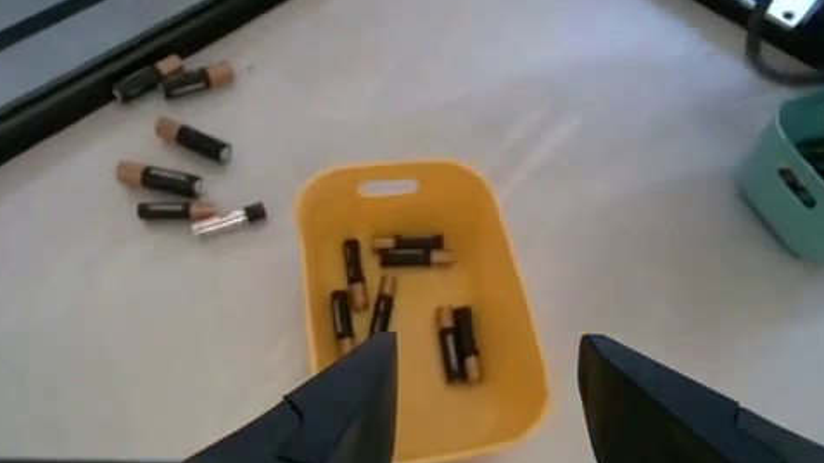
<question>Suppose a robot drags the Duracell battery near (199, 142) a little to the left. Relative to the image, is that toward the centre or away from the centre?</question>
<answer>away from the centre</answer>
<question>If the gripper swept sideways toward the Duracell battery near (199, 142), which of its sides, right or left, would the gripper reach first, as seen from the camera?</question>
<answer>right</answer>
